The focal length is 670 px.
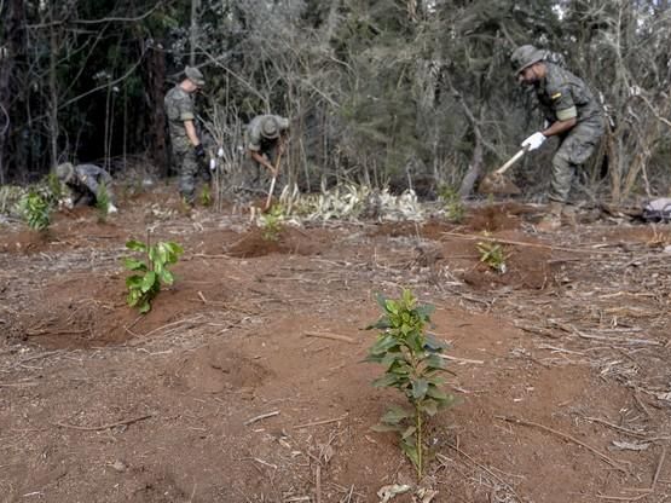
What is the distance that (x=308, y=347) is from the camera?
291cm

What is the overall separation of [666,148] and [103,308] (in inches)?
279

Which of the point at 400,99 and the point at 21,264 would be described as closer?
the point at 21,264

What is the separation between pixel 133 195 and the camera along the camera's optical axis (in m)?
9.01

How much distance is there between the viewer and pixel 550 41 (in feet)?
25.8

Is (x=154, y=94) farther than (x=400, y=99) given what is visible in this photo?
Yes

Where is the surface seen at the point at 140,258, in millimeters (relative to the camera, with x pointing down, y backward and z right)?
(48, -4775, -1408)

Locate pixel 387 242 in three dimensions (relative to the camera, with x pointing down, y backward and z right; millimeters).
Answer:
(-74, -5481, 424)

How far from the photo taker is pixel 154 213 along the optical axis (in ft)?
23.8

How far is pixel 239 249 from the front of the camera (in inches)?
203

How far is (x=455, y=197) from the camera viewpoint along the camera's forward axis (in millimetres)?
6304

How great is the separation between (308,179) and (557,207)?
120 inches

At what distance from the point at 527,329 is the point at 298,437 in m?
1.41

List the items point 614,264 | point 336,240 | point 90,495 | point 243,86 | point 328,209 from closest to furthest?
1. point 90,495
2. point 614,264
3. point 336,240
4. point 328,209
5. point 243,86

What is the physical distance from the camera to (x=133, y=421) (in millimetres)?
2375

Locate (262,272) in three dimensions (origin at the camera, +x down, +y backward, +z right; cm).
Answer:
(13, -420, -46)

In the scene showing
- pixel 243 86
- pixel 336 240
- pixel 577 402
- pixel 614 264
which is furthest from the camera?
pixel 243 86

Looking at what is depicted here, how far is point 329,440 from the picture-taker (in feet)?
7.37

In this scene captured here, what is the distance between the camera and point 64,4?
380 inches

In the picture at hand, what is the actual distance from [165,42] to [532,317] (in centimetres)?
949

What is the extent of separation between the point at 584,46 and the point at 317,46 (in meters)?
3.02

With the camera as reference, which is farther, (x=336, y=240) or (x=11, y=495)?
(x=336, y=240)

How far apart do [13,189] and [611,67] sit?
23.4 feet
